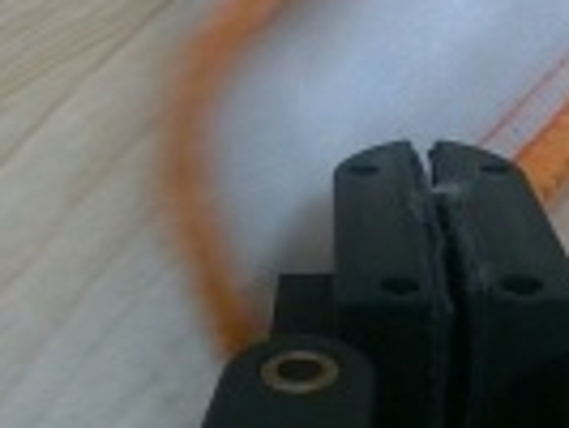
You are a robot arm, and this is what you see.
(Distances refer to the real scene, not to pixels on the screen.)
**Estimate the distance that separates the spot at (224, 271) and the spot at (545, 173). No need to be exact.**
4 cm

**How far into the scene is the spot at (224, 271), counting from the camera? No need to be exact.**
11 cm

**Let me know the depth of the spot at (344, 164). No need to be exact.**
10 cm

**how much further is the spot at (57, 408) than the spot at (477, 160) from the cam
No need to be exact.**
2 cm

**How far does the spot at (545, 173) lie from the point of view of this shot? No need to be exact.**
10 cm

